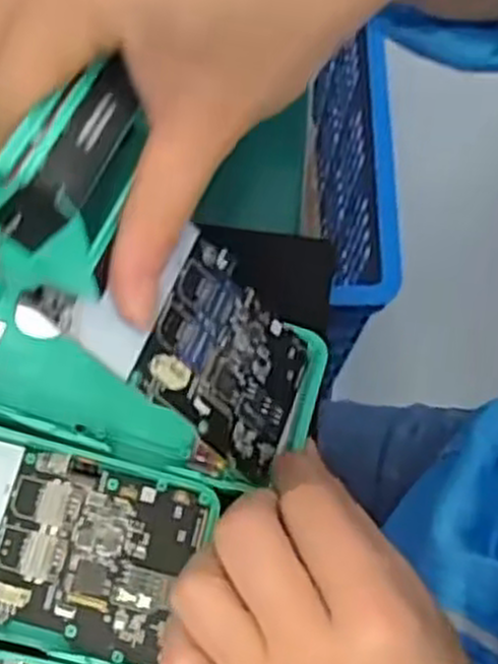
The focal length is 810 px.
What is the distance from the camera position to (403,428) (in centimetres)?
51.9

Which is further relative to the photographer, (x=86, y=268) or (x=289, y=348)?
(x=289, y=348)

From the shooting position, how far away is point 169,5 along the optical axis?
0.192 metres

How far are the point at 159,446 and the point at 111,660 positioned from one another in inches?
3.21

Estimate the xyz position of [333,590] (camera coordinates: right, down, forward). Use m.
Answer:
(0.025, 0.079, 0.256)

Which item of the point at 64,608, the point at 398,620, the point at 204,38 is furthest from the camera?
the point at 64,608

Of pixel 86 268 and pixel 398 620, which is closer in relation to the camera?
pixel 86 268

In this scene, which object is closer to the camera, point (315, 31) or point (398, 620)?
point (315, 31)

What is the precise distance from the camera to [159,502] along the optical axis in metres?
0.319

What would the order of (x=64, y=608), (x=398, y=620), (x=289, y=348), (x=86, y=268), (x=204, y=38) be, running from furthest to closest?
(x=289, y=348)
(x=64, y=608)
(x=398, y=620)
(x=86, y=268)
(x=204, y=38)

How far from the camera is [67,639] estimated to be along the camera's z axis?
0.297 meters

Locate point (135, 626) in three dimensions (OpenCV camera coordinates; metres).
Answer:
(-0.043, 0.110, 0.302)

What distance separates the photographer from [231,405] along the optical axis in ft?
1.015

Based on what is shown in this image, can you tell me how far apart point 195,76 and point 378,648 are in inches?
6.78

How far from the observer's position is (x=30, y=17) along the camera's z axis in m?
0.195

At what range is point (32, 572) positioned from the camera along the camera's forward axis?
30.6cm

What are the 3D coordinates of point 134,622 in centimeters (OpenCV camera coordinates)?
(-4.3, 10.9, 30.3)

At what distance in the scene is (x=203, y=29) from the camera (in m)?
0.197

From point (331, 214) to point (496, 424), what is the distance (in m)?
0.646

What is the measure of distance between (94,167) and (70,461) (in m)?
0.153

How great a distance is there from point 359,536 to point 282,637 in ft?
0.130

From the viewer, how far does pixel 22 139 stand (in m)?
0.197

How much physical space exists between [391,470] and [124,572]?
8.58 inches
